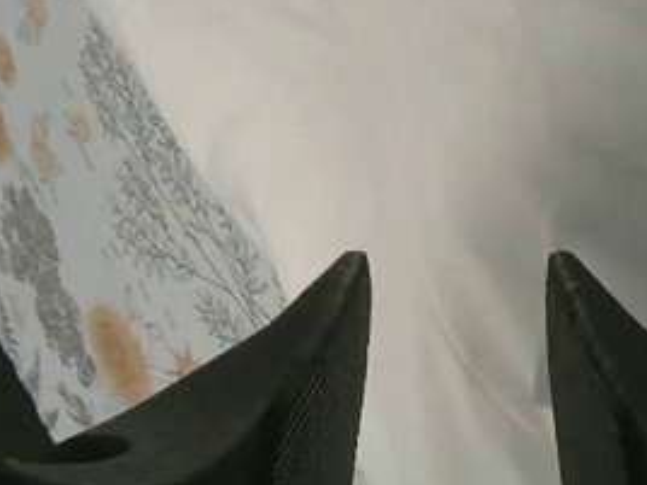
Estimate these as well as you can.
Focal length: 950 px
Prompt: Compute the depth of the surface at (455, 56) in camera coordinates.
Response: about 166 millimeters

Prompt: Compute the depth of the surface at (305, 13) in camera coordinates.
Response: about 192 millimeters

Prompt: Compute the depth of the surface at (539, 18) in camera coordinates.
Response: about 150 millimeters

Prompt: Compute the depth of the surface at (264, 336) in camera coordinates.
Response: about 111 millimeters

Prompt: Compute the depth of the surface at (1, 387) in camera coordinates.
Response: about 494 millimeters

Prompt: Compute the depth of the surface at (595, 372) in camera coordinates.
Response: about 96 millimeters

